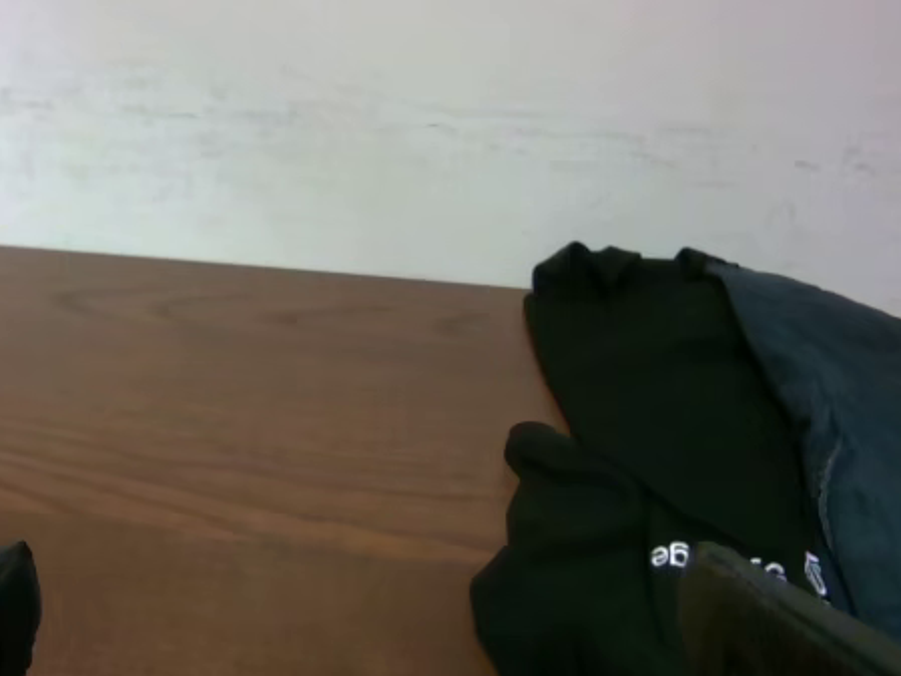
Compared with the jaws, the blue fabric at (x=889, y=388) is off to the right.
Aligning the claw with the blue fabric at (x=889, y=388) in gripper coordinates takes 29 cm to the right and 9 cm down.
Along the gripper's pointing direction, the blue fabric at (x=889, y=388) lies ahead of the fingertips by 24 cm.
